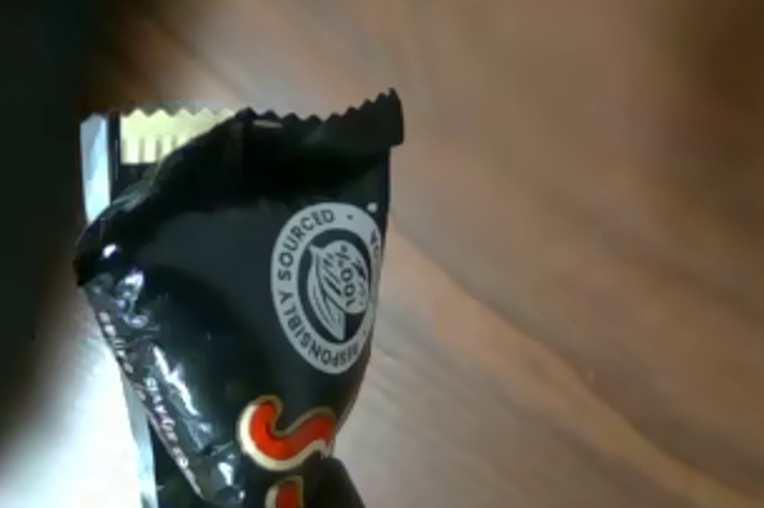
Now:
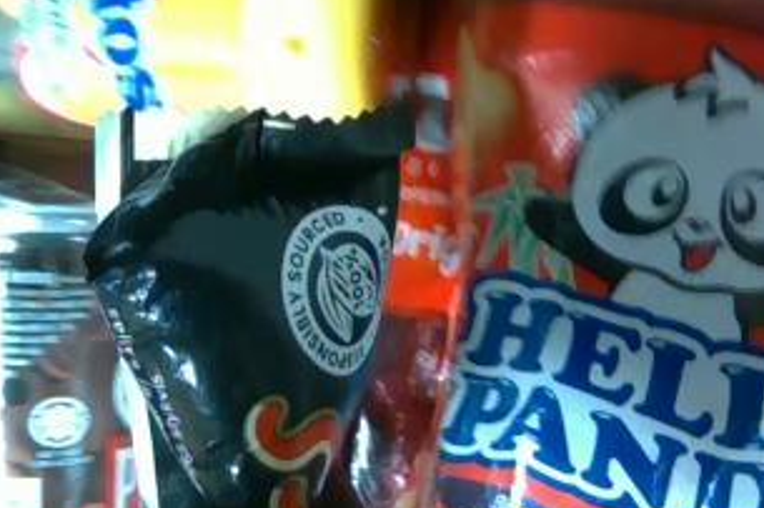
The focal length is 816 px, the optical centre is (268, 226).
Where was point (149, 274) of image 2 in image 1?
moved
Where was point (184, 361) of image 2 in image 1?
moved
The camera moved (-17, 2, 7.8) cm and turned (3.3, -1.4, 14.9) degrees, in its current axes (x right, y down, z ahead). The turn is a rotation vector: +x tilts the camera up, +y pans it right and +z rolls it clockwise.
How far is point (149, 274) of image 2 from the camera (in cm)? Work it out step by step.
In image 1: it moved, so can't triangulate
Estimated depth ~ 7.5 cm
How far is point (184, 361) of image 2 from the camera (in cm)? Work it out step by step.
In image 1: it moved, so can't triangulate
Estimated depth ~ 7.4 cm
